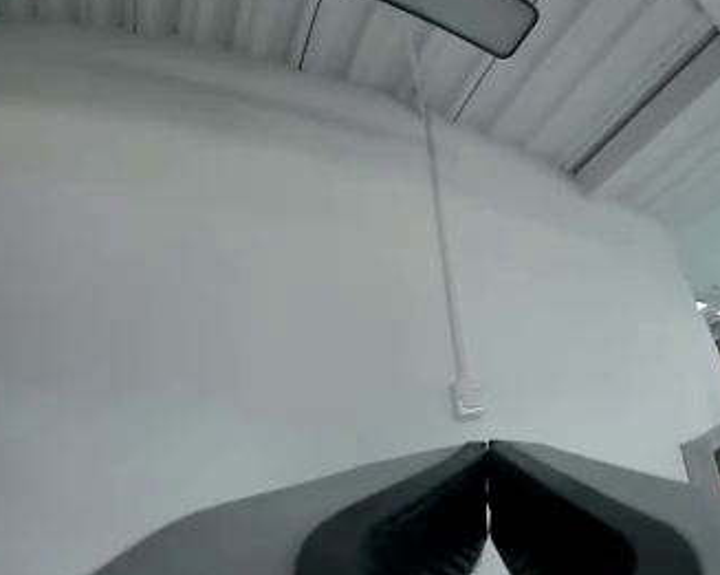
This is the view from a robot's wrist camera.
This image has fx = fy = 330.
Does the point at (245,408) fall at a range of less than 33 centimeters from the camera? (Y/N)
N.
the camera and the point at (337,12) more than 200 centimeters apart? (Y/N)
N.
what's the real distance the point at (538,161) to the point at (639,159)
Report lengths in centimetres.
58.1 centimeters.
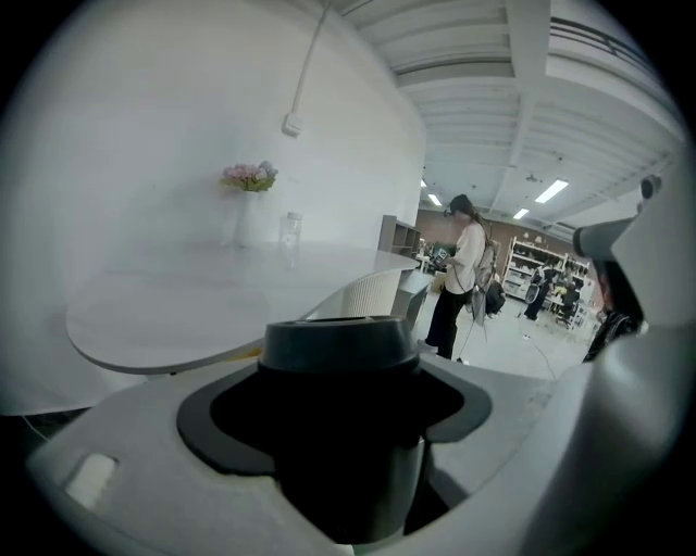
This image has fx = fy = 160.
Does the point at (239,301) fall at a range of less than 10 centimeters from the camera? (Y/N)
N.
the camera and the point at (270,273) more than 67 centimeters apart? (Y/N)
N.
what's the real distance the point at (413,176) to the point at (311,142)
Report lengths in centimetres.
159.2 centimeters.
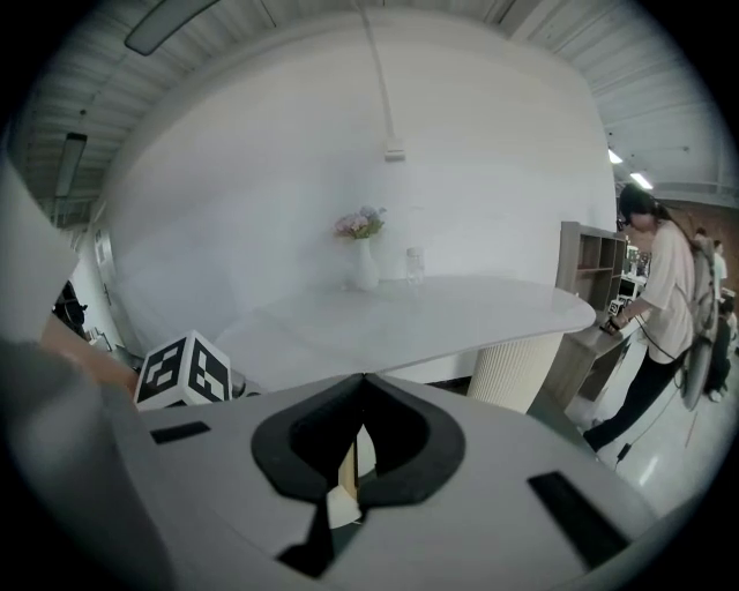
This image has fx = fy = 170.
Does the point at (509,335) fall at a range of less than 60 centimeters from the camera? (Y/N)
Y.
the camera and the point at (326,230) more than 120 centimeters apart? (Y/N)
N.
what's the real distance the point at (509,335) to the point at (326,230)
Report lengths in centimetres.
76.0 centimeters.
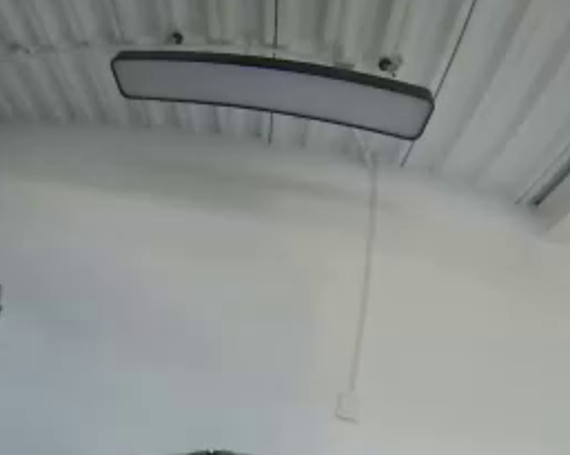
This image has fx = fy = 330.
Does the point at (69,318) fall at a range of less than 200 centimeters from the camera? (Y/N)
Y.
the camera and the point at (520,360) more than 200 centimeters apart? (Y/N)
N.
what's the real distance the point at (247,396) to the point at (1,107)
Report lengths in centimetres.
239.9 centimeters.
